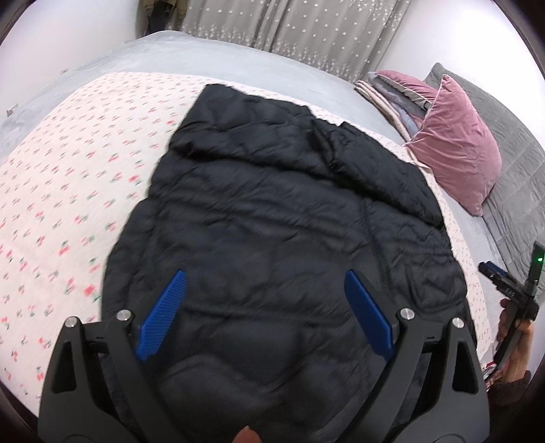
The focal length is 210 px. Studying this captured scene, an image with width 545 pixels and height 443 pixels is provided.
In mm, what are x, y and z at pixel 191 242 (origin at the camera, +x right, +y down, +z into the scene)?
(-63, 22, 177)

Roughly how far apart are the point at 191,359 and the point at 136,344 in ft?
0.283

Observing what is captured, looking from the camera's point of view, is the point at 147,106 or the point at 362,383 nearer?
the point at 362,383

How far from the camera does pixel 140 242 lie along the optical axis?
6.69 inches

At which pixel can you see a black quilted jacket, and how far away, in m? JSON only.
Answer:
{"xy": [273, 211], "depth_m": 0.222}

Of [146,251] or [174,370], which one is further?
[146,251]

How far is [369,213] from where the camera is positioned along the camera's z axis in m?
0.299

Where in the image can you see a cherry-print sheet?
(68,204)

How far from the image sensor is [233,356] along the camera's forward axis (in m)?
0.125

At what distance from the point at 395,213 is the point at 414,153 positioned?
52.6 centimetres

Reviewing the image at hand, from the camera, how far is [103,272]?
0.145 meters

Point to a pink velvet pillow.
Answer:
[456,150]

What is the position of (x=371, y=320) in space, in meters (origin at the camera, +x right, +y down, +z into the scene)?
(0.046, 0.044, 0.073)

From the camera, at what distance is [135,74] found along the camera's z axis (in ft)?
1.390

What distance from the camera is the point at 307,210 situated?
0.787ft

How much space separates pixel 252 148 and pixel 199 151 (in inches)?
2.63

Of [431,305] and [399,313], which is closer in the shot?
[399,313]

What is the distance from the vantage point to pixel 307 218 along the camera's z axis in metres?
0.232

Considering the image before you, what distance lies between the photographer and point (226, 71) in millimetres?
575

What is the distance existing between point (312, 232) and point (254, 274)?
0.289ft
